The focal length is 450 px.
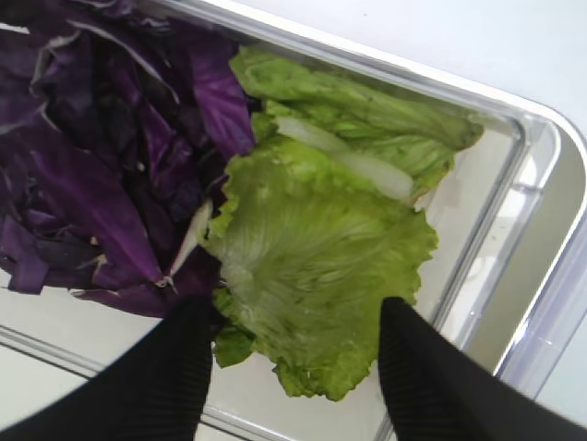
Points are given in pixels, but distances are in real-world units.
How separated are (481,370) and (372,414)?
146 mm

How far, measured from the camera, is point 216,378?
0.724 feet

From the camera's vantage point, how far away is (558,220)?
0.168 m

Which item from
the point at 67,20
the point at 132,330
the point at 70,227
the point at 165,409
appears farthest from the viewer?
the point at 132,330

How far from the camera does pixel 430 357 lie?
87mm

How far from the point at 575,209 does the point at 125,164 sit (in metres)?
0.160

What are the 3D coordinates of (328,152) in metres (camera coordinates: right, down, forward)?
(0.011, -0.022, 0.144)

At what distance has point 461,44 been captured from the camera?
0.166 meters

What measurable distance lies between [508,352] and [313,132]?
0.429 ft

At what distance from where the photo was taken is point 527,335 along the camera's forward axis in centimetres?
19.4

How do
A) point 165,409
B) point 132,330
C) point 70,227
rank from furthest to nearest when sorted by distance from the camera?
point 132,330, point 70,227, point 165,409

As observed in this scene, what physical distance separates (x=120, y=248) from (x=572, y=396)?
0.201 metres

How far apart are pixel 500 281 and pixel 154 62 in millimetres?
160

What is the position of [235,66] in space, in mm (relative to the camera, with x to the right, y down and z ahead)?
(-20, -53, 155)

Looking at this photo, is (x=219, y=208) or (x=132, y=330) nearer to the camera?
(x=219, y=208)

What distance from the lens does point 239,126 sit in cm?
16.2

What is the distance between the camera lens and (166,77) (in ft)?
0.525

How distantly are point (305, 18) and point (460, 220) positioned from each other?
10.0 cm

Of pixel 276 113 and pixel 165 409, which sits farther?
pixel 276 113

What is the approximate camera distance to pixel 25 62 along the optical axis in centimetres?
16.3

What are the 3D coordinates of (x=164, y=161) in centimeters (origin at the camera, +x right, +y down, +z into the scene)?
(-4.7, -2.2, 16.5)

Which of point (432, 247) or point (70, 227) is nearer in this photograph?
point (432, 247)

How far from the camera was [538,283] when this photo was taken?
0.598 ft
